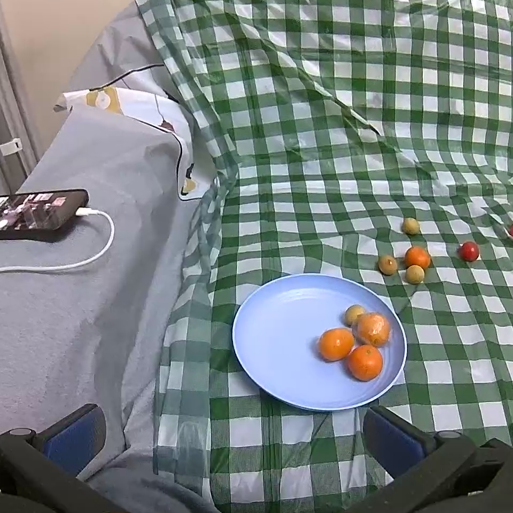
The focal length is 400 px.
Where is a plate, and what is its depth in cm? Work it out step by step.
Pixel: (274, 340)
Edge pixels: (232, 343), (406, 343)
Span in pixels = 406 − 232 = 174 px
Physical span ≈ 19.7 cm
Distance from the camera = focal length × physical span / span in pixels = 400 × 19.7 / 174 = 45.3 cm
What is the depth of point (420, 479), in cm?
7.1
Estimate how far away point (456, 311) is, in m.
0.476
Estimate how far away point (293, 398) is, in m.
0.399
